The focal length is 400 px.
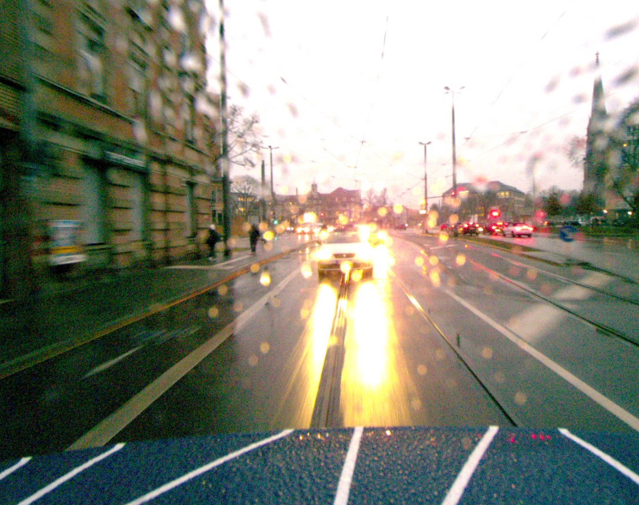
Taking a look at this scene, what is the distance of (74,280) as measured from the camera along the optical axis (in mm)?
10725

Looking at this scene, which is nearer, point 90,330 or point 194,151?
point 90,330

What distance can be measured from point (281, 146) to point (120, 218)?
52.5m

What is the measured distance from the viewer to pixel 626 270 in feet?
37.9

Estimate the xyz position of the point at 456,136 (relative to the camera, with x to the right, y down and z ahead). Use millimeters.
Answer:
(13363, -11122, 36421)

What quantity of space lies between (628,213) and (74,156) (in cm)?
9197

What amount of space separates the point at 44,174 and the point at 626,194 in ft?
254

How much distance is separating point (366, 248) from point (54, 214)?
8.23m

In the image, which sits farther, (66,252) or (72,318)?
(66,252)

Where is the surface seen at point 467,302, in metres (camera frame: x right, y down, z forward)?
(3.09, 1.02, 7.94)

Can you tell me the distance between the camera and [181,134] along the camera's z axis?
16.3 metres

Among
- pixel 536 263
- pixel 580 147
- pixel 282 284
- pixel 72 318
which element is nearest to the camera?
pixel 72 318

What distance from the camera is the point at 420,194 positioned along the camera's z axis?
2483 inches

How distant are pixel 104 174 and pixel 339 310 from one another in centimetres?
840

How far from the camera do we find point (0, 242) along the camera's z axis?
8865mm

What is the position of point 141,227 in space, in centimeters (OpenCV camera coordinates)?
(-593, -89, 1427)

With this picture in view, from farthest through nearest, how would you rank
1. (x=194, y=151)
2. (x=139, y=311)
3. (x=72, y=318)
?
1. (x=194, y=151)
2. (x=139, y=311)
3. (x=72, y=318)

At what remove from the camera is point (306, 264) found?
1728cm

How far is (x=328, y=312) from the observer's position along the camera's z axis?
7819 mm

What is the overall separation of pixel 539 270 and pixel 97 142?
13.3 meters

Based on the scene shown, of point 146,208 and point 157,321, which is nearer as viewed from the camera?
point 157,321

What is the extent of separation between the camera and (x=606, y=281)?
9.74 meters

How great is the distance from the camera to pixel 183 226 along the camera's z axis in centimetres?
1646
